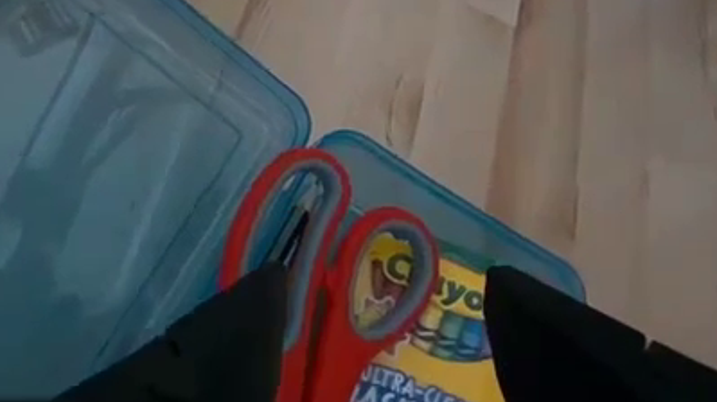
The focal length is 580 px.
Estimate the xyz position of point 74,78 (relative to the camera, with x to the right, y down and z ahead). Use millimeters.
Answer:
(-112, -48, 224)

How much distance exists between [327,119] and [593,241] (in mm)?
147

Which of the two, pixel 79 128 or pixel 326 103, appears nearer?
pixel 79 128

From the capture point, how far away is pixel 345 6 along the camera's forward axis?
0.286m

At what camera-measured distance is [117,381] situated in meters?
0.063

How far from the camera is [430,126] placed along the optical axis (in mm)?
280

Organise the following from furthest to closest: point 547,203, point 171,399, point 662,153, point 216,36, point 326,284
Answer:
point 662,153 → point 547,203 → point 216,36 → point 326,284 → point 171,399

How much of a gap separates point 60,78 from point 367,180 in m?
0.130

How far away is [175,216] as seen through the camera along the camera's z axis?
0.222m

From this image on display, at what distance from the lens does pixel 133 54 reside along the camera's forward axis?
0.780 ft

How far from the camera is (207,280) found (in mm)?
217

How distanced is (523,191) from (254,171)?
0.133 metres

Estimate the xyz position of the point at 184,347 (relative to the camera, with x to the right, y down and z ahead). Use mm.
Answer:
(-22, 18, 71)

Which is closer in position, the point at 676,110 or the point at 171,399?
the point at 171,399

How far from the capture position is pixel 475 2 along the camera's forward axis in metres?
0.318

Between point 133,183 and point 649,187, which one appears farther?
point 649,187

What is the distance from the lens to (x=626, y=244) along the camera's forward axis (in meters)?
0.300

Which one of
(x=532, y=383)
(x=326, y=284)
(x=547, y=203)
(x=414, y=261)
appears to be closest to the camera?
(x=532, y=383)

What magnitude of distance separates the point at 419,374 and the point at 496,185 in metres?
0.118

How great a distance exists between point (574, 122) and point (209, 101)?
19.3 cm

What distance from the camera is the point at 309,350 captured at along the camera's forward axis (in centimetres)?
18.2

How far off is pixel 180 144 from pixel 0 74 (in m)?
0.070

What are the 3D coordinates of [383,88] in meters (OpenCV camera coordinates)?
(0.012, -0.053, 0.277)
